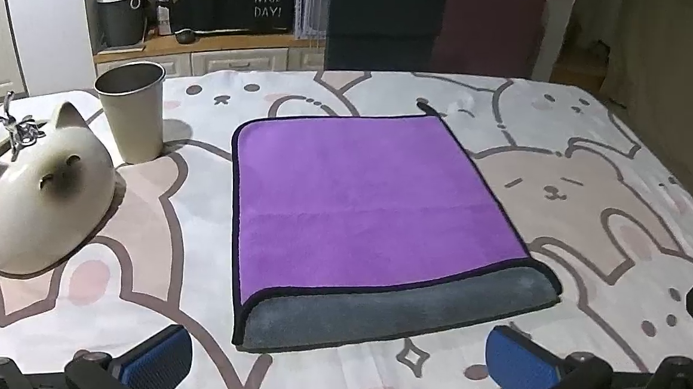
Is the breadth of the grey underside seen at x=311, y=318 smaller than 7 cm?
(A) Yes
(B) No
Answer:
A
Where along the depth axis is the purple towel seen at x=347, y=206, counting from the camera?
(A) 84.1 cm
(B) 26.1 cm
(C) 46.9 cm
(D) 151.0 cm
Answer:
C
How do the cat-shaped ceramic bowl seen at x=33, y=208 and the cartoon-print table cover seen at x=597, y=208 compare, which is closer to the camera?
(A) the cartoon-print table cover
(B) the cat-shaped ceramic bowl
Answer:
B
